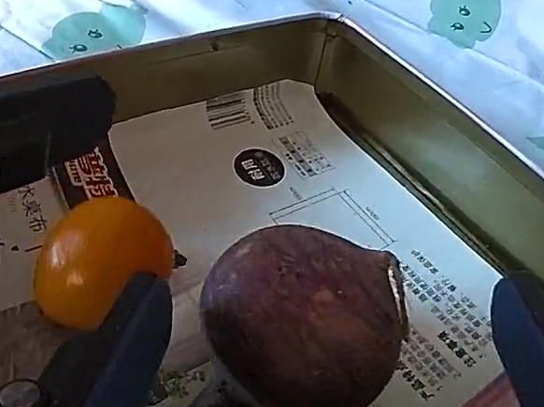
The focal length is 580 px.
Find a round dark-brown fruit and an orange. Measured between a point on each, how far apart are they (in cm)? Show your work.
Round dark-brown fruit: pixel (303, 311), depth ≈ 11.7 cm
Orange: pixel (111, 239), depth ≈ 14.3 cm
Difference across the image ≈ 5.3 cm
Depth difference = 14.3 - 11.7 = 2.6 cm
Distance = sqrt(difference across the image^2 + depth difference^2) = sqrt(5.3^2 + 2.6^2) = 5.9 cm
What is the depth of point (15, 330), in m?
0.140
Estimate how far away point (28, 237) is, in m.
0.164
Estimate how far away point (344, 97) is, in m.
0.246
